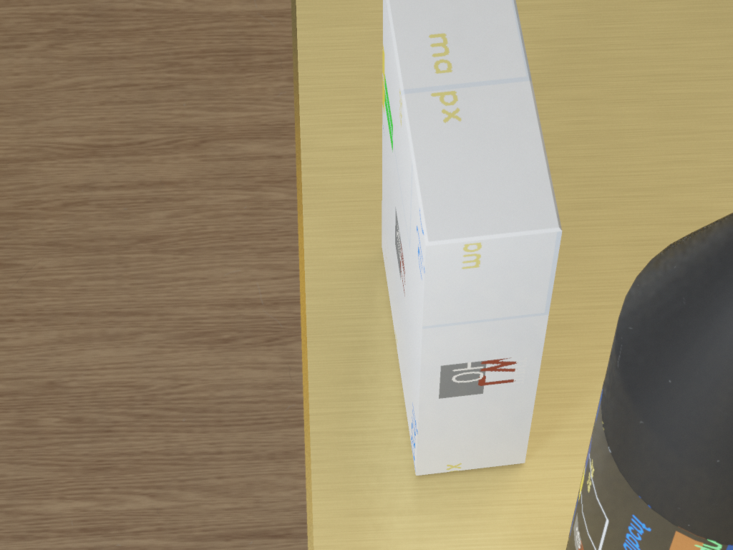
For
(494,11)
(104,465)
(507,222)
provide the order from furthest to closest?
(104,465), (494,11), (507,222)

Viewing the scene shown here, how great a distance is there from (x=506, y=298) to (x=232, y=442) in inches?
41.21

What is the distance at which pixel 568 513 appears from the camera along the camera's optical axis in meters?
0.670

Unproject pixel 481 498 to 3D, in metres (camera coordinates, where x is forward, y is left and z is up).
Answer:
(0.673, -0.039, -0.076)

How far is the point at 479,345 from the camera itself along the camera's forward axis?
59.6cm

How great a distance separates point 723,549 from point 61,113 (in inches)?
51.95

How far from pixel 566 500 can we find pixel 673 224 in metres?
0.118

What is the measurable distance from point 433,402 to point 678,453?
6.28 inches

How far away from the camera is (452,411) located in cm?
63.5

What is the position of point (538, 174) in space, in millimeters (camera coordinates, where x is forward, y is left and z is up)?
(550, -48, 28)

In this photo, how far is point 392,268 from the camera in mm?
678

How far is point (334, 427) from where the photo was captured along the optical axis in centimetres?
68.6

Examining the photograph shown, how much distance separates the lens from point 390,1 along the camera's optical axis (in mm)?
580

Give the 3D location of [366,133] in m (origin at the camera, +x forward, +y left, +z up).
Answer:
(0.746, 0.000, 0.053)

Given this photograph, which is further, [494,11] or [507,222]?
[494,11]

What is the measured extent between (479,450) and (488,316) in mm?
95

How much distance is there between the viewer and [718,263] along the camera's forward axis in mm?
453

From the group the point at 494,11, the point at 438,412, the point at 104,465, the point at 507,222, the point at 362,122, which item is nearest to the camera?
the point at 507,222

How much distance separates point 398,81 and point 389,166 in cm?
7.5

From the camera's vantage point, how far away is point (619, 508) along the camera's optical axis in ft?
1.735

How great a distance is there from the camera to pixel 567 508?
2.201ft

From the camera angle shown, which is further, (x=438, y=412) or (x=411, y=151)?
(x=438, y=412)
